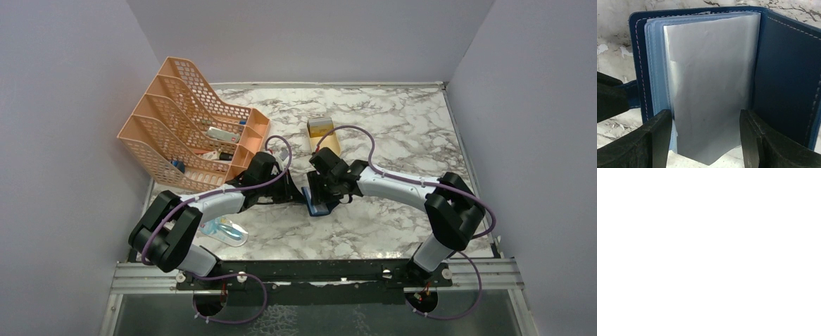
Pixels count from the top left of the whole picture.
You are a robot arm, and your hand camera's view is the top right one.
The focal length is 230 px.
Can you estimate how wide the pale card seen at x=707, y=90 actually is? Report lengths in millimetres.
Probably around 51 mm.
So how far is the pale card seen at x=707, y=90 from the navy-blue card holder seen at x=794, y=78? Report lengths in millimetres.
Approximately 51 mm.
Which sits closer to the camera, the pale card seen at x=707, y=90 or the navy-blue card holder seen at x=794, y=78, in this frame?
The navy-blue card holder is nearer.
